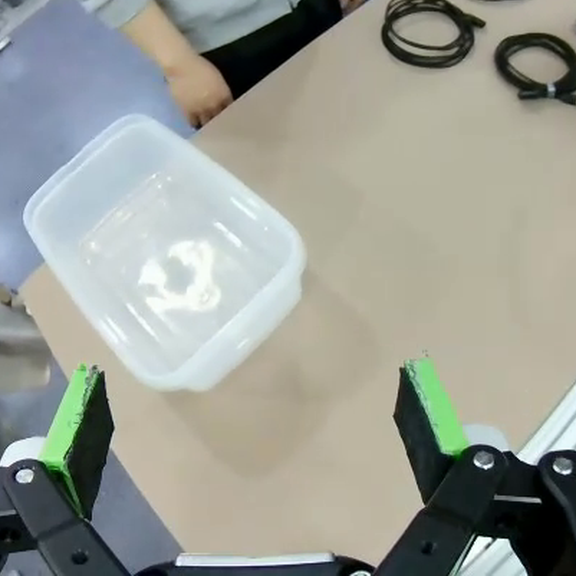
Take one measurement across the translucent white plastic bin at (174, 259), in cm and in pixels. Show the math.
Physical size ≈ 21.3 cm
Opposite edges: (92, 324), (236, 179)
Size in the image = sqrt((236 - 92)^2 + (324 - 179)^2) = 204 px
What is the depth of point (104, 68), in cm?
247.8
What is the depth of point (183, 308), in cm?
61.5
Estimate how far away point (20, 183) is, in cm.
224.2
